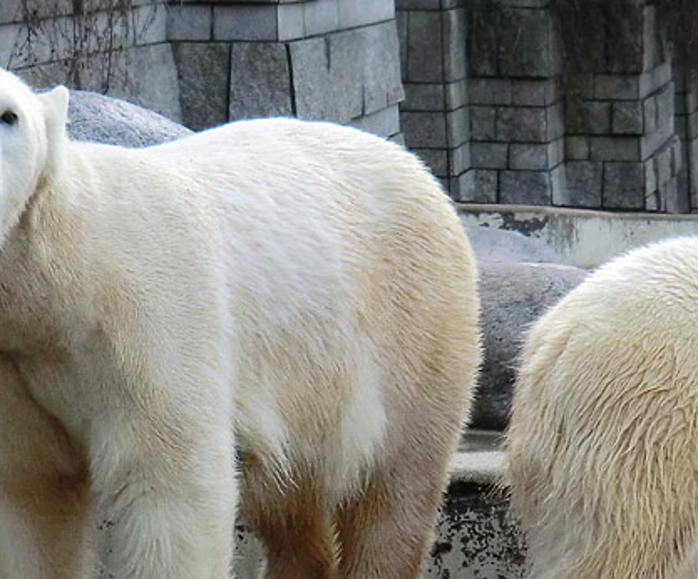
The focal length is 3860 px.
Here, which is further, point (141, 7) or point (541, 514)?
point (141, 7)

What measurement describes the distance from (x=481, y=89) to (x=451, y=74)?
51.9 inches

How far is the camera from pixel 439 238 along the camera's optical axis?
6.04 m

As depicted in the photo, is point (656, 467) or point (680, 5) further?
point (680, 5)

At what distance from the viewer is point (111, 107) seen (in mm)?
8143

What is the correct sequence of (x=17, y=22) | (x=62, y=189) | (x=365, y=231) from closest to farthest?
(x=62, y=189), (x=365, y=231), (x=17, y=22)

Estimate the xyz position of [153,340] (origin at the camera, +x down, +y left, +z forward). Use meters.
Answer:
(0.07, 0.25, 4.98)

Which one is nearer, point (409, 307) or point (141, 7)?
point (409, 307)

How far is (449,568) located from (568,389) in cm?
164

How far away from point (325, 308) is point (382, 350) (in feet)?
0.75

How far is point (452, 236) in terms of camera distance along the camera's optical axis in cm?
609

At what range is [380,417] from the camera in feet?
19.0

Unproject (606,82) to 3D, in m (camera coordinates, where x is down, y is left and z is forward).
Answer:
(-1.28, -1.60, 24.03)

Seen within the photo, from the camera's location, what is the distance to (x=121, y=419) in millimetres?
4946

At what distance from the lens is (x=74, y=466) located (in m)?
5.24

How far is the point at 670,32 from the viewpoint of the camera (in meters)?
26.2

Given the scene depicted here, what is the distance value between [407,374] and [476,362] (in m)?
0.31

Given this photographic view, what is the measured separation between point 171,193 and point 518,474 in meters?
0.81

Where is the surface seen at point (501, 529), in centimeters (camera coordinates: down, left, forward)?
(44, -28, 714)

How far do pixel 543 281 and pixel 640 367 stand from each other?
127 inches

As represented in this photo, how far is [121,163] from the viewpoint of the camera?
5258 millimetres

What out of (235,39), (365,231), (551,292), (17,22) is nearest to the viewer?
(365,231)

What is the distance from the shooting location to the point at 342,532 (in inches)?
235
